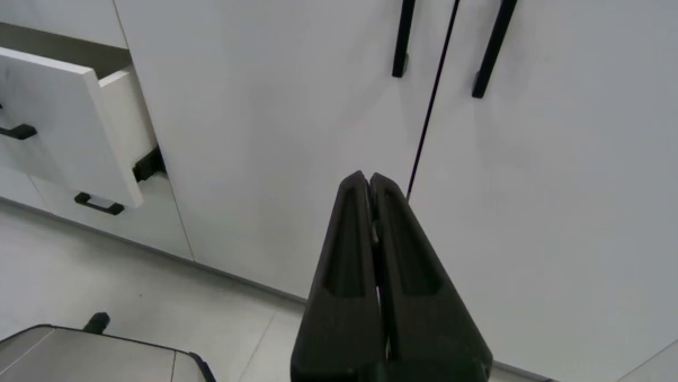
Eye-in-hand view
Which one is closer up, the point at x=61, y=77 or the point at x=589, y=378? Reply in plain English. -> The point at x=61, y=77 is nearer the lens.
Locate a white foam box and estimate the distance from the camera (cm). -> I can't answer that: there isn't a white foam box in the photo.
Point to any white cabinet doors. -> x=323, y=94
